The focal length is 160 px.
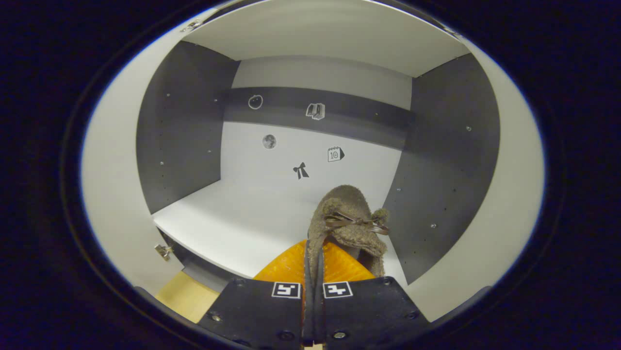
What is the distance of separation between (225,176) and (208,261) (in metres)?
0.336

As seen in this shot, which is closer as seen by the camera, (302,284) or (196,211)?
(302,284)

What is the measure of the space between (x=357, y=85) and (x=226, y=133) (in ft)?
1.264

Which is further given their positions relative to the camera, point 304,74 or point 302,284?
point 304,74

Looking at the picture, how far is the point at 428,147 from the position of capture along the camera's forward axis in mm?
214

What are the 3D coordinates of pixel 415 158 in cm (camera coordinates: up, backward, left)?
(4.5, -25.9, -20.9)

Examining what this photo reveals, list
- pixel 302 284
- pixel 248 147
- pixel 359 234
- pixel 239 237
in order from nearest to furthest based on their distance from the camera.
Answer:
pixel 302 284 < pixel 359 234 < pixel 239 237 < pixel 248 147

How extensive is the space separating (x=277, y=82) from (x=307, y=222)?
397 millimetres

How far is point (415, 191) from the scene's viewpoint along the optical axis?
0.242 metres

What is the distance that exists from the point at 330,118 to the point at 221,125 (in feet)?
1.020

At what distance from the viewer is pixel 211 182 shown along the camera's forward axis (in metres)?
0.403

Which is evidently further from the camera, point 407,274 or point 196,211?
point 196,211

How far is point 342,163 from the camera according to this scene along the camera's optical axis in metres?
0.370

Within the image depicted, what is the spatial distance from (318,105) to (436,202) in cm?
32.9

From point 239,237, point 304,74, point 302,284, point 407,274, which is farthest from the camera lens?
point 304,74

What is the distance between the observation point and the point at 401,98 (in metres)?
0.281

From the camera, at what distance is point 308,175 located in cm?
39.7

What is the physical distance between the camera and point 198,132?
29.1cm

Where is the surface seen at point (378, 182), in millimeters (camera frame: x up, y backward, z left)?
(-11, -370, -169)

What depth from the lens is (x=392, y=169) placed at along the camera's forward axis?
1.150 ft

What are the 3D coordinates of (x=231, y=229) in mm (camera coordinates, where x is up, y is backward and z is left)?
(-109, -251, 151)

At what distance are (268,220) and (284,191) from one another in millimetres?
132

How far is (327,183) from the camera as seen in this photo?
395mm
